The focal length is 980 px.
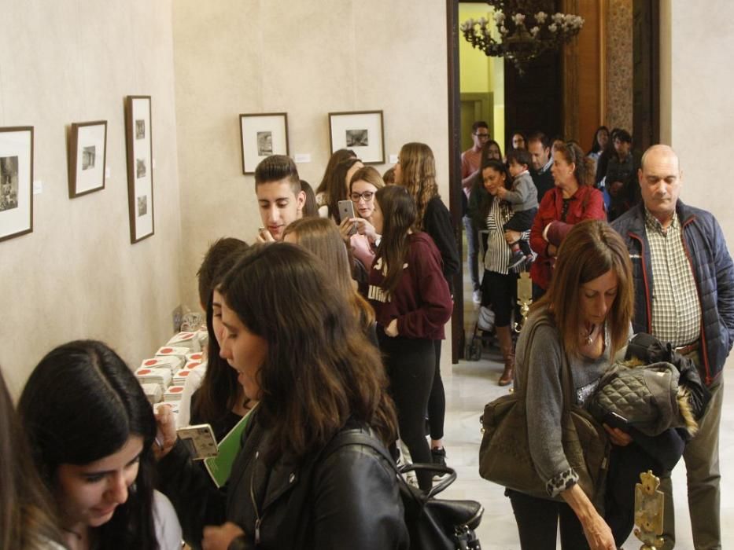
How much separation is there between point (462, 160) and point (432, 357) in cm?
820

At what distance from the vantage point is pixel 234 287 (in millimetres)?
2320

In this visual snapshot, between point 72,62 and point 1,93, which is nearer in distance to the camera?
point 1,93

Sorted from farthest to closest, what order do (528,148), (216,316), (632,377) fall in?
(528,148) → (632,377) → (216,316)

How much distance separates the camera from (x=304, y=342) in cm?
225

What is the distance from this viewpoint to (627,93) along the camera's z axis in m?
16.9

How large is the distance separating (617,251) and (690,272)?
1357 mm

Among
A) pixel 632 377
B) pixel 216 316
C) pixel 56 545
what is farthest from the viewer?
pixel 632 377

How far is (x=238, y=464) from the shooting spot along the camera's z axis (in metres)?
2.55

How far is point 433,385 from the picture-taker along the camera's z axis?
254 inches

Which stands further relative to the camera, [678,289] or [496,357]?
[496,357]

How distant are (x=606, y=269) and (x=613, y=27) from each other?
15.3 metres

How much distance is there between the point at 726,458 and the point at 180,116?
5.60m

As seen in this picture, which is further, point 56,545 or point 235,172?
point 235,172

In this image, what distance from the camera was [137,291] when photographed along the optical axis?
24.0 feet

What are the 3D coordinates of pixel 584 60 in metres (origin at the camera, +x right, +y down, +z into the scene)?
(4.21, -4.17, 18.94)

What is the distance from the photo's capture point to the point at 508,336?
923 centimetres

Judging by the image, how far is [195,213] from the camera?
9.26 m

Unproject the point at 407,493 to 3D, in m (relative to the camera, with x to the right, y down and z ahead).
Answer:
(0.10, 0.53, 2.36)

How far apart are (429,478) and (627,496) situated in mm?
2630

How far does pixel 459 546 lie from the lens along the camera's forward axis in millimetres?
2426

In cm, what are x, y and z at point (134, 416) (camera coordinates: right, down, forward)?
(-49, 30, 207)

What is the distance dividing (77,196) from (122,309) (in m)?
1.18
